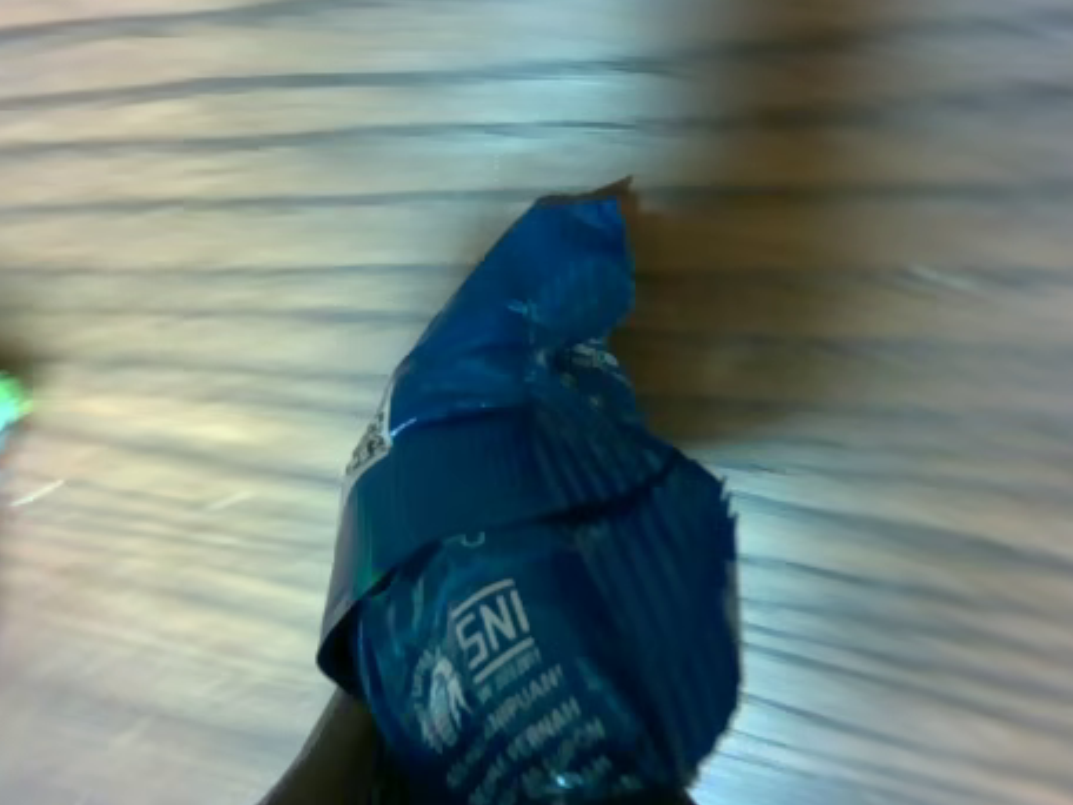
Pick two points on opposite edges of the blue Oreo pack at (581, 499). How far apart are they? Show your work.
Physical size ≈ 3.5 cm
Edges: (344, 508), (722, 495)
Apparent size = √((722 - 344)² + (508 - 495)²) = 378 px
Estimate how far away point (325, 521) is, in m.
0.121
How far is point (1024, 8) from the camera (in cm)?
7.0
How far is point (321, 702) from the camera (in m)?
0.142
